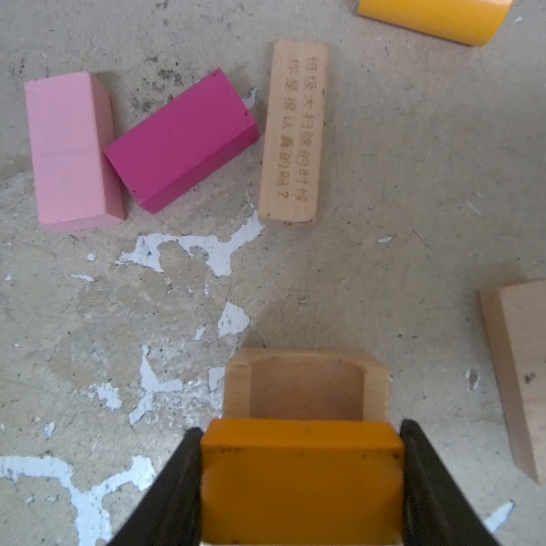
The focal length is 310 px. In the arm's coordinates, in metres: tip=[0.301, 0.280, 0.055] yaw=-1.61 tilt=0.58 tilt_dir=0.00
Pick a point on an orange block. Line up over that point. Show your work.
Orange block: at (300, 482)
Where the gripper would land: (288, 447)
Gap right in the image ≈ 0.003 m
Gap up in the image ≈ -0.003 m
Image right, in the arm's axes = (cos(yaw), sin(yaw)) = (cos(-1.61), sin(-1.61)) = (-0.039, -0.999)
Image up, in the arm's axes = (-sin(yaw), cos(yaw)) = (0.999, -0.039)
Move = gap right · image right + gap up · image up = 0.003 · (-0.039, -0.999) + (-0.003) · (0.999, -0.039) = (-0.003, -0.003) m
Goal = tip + move = (0.301, 0.280) + (-0.003, -0.003) = (0.298, 0.277) m
Length of the move = √((-0.003)² + (-0.003)²) = 0.004 m
Lined up to begin with (within 0.02 m)? 0.004 < 0.02, so yes
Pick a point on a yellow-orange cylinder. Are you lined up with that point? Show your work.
Yellow-orange cylinder: at (467, 21)
Where the gripper would land: (288, 447)
Gap right in the image ≈ 0.077 m
Gap up in the image ≈ 0.155 m
Image right, in the arm's axes = (cos(yaw), sin(yaw)) = (cos(-1.61), sin(-1.61)) = (-0.039, -0.999)
Image up, in the arm's axes = (-sin(yaw), cos(yaw)) = (0.999, -0.039)
Move = gap right · image right + gap up · image up = 0.077 · (-0.039, -0.999) + 0.155 · (0.999, -0.039) = (0.152, -0.083) m
Goal = tip + move = (0.301, 0.280) + (0.152, -0.083) = (0.453, 0.197) m
Length of the move = √(0.152² + (-0.083)²) = 0.173 m
Lined up (within 0.02 m)? 0.173 ≥ 0.02, so no
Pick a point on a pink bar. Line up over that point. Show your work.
Pink bar: at (66, 101)
Where the gripper would land: (288, 447)
Gap right in the image ≈ -0.096 m
Gap up in the image ≈ 0.123 m
Image right, in the arm's axes = (cos(yaw), sin(yaw)) = (cos(-1.61), sin(-1.61)) = (-0.039, -0.999)
Image up, in the arm's axes = (-sin(yaw), cos(yaw)) = (0.999, -0.039)
Move = gap right · image right + gap up · image up = -0.096 · (-0.039, -0.999) + 0.123 · (0.999, -0.039) = (0.127, 0.091) m
Goal = tip + move = (0.301, 0.280) + (0.127, 0.091) = (0.428, 0.371) m
Length of the move = √(0.127² + 0.091²) = 0.156 m
Lined up to begin with (within 0.02 m)? 0.156 ≥ 0.02, so no
